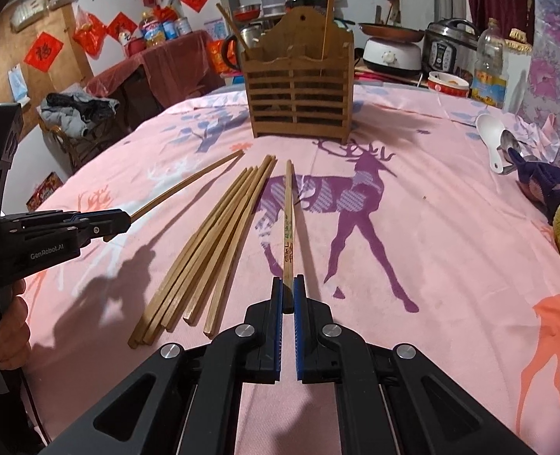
**Question:** Range to the surface at (362, 120) (centimeters)?
**Answer:** 34.1 centimeters

**Question:** Order the surface at (206, 293) and the surface at (256, 395) by distance to the camera: which is closest?
**Answer:** The surface at (256, 395)

**Question:** Estimate the real-world distance between the surface at (342, 209) and the surface at (256, 215). Report lengths in centimeters.
**Answer:** 7.6 centimeters

**Question:** Estimate the real-world distance between the surface at (256, 395) and the surface at (343, 320). Report lengths in centimeters.
**Answer:** 6.9 centimeters

